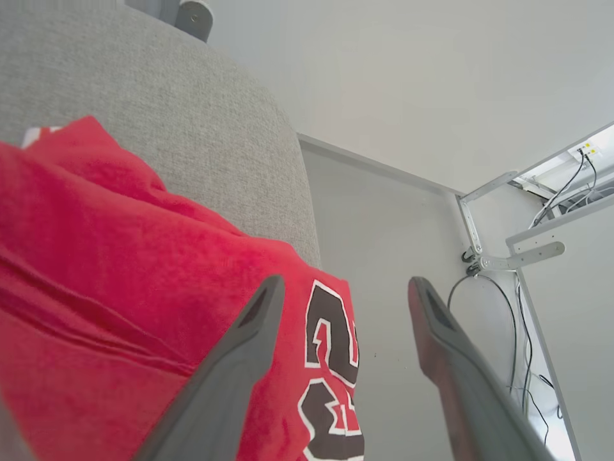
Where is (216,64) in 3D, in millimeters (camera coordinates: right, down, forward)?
(-79, -147, 286)

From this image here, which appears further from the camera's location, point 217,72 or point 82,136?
point 217,72

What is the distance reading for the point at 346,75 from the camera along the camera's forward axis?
1.898 ft

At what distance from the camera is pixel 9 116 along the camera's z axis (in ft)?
0.557

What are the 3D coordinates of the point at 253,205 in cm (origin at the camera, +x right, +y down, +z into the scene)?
(-3.9, -1.8, 23.9)

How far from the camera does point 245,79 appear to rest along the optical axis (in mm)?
304

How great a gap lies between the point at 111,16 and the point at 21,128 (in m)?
0.127

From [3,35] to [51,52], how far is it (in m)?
0.023

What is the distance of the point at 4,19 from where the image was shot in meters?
0.192

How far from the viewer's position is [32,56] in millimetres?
191

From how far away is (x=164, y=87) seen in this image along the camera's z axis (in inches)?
9.36

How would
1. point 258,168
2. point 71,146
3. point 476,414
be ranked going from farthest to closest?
point 258,168
point 71,146
point 476,414

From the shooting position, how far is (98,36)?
22.6 centimetres

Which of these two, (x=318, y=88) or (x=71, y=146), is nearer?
(x=71, y=146)

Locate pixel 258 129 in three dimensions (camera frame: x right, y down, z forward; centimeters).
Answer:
(-4.2, -8.8, 28.1)

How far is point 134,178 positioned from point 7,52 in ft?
0.355

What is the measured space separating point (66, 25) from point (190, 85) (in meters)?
0.081

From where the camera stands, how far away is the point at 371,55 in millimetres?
542

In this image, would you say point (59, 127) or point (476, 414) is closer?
point (476, 414)

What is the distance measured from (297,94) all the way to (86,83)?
1.483 ft

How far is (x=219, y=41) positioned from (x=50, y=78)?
1.192 feet

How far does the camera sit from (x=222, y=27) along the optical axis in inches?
18.73

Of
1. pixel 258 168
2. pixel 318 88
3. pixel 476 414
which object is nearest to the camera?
pixel 476 414
